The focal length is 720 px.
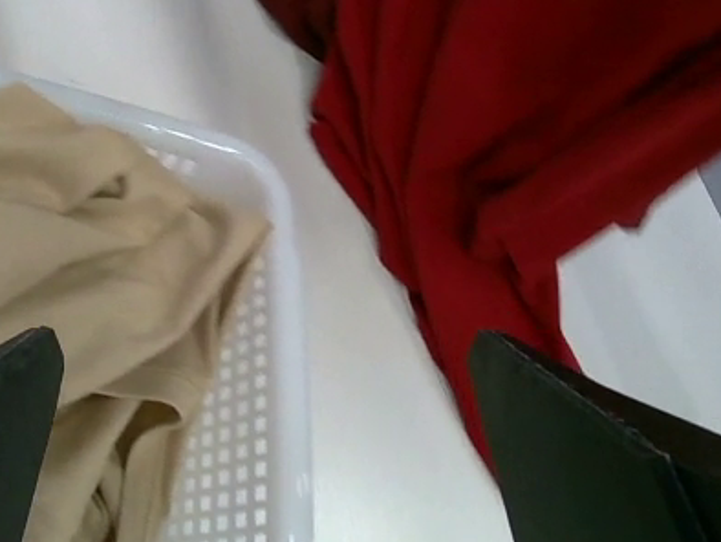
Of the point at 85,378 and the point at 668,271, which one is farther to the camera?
the point at 668,271

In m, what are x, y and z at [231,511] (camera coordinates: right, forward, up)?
(-0.060, 0.327, -0.111)

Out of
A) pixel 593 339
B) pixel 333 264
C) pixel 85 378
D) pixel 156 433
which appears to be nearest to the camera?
pixel 85 378

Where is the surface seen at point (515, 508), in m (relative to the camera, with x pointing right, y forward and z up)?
(0.026, 0.128, -0.041)

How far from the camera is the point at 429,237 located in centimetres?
51.4

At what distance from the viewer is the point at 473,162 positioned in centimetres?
51.4

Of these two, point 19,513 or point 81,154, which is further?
point 81,154

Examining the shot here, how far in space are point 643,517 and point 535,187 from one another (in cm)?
37.2

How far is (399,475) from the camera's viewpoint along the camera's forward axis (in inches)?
18.57

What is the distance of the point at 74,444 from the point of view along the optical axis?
0.308 metres

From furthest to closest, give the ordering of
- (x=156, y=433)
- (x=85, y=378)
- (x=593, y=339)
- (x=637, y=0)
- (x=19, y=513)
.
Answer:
(x=593, y=339) → (x=637, y=0) → (x=156, y=433) → (x=85, y=378) → (x=19, y=513)

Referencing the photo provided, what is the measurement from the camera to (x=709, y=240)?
805 millimetres

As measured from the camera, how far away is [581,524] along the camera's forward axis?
4.00 inches

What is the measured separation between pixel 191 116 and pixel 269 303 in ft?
0.669

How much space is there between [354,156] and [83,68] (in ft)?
0.670

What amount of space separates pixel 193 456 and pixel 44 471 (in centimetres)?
8.1

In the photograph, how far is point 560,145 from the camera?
0.462 metres

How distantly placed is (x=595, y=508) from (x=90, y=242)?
266mm

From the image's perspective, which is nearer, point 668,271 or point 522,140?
point 522,140

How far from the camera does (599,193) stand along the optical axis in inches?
17.40

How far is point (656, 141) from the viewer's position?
0.405 metres

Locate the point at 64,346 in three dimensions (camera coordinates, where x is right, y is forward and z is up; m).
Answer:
(-0.125, 0.290, -0.032)

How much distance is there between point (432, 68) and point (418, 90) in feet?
0.061
